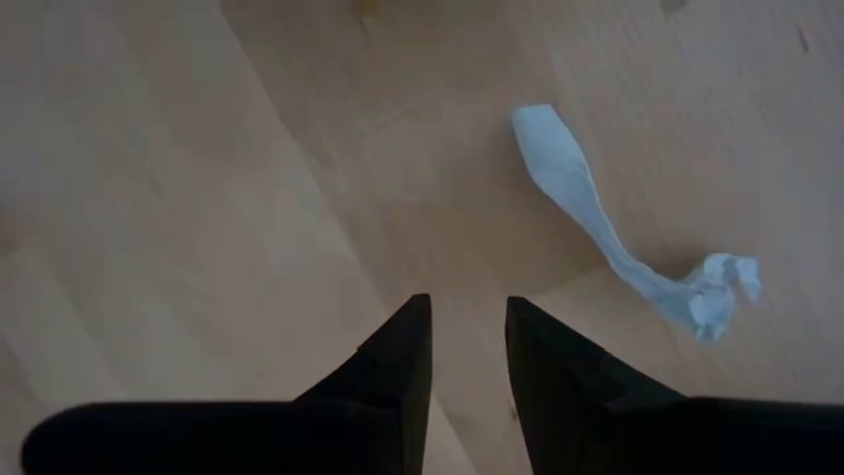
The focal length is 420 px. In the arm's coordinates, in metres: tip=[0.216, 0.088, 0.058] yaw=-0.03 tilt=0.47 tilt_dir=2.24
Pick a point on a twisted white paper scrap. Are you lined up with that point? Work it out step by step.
Twisted white paper scrap: at (620, 251)
Where the gripper would land: (503, 280)
Error right in the image ≈ 0.046 m
Error up in the image ≈ 0.013 m
Image right, in the arm's axes = (cos(yaw), sin(yaw)) = (cos(-0.03), sin(-0.03)) = (1.000, -0.030)
Image up, in the arm's axes = (-sin(yaw), cos(yaw)) = (0.030, 1.000)
Move = error right × image right + error up × image up = 0.046 × (1.000, -0.030) + 0.013 × (0.030, 1.000) = (0.046, 0.012) m
Goal = tip + move = (0.216, 0.088) + (0.046, 0.012) = (0.262, 0.100) m
Distance to move = √(0.046² + 0.012²) = 0.048 m
Lined up (within 0.02 m)? 0.048 ≥ 0.02, so no
